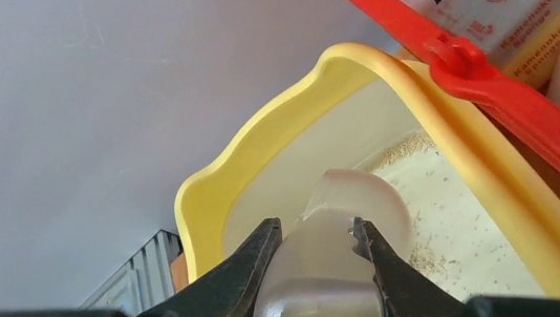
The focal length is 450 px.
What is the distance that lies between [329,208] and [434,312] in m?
0.102

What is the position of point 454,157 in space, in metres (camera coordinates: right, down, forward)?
(0.104, 0.000, 0.261)

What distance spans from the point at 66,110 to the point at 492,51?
16.99 inches

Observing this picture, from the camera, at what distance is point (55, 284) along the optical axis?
69.0 centimetres

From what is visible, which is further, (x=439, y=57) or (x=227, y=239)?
(x=227, y=239)

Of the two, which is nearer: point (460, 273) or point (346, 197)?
point (346, 197)

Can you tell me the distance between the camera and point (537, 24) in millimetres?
295

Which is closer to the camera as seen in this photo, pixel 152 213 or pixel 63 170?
pixel 63 170

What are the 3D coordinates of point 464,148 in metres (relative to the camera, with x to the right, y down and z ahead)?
(0.110, -0.006, 0.261)

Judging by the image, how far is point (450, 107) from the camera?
30.1cm

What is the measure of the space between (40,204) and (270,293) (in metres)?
0.577

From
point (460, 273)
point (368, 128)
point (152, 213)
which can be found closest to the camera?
point (460, 273)

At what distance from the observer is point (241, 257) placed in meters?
0.110

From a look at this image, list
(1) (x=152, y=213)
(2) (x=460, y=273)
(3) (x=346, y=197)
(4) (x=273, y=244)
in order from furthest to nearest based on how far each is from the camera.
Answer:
(1) (x=152, y=213) > (2) (x=460, y=273) > (3) (x=346, y=197) > (4) (x=273, y=244)

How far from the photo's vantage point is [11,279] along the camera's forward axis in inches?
25.70

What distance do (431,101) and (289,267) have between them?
0.721ft

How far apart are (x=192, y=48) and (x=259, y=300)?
1.478 ft

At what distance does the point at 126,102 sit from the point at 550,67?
0.424 metres

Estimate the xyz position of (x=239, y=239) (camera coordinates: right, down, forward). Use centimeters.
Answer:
(-4.2, 8.6, 47.4)

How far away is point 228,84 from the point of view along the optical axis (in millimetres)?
548

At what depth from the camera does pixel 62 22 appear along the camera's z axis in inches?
17.66

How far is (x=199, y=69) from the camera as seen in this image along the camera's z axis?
52.5 centimetres

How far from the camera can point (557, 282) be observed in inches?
8.85
